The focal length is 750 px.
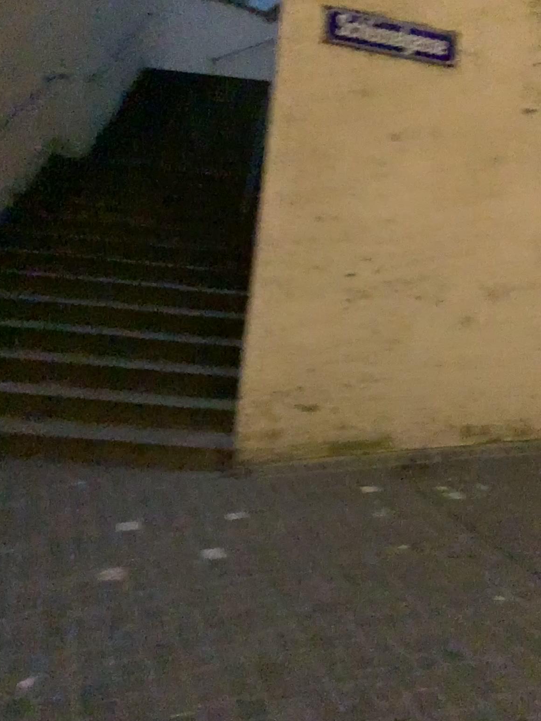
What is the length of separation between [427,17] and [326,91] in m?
0.81

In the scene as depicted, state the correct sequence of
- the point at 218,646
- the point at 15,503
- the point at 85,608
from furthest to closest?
the point at 15,503 > the point at 85,608 > the point at 218,646

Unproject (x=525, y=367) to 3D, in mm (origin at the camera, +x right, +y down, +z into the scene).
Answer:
(1690, 45, 4893)

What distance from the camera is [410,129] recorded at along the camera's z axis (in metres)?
4.62

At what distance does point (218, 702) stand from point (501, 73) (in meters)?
4.02

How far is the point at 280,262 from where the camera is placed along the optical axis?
4508mm

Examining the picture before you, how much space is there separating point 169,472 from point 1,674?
2052 millimetres

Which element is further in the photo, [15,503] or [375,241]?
[375,241]

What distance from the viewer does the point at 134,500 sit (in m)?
3.90

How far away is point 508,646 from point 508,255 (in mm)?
2798

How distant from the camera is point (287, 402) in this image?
15.1 feet

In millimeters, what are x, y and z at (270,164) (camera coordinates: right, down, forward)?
(0, -1179, 4446)

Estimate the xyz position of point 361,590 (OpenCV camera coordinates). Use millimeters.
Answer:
(373, 944, 3082)

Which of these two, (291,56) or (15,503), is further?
(291,56)

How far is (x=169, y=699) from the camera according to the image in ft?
7.73

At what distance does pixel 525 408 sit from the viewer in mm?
4930

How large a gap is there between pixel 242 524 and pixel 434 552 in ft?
3.05

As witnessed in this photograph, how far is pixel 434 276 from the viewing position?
15.5 ft

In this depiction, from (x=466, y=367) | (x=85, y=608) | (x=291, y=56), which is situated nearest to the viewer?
(x=85, y=608)

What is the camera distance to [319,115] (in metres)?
4.47

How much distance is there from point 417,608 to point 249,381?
6.36ft

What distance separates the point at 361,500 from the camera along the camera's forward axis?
13.4 feet

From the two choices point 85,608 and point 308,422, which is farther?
point 308,422
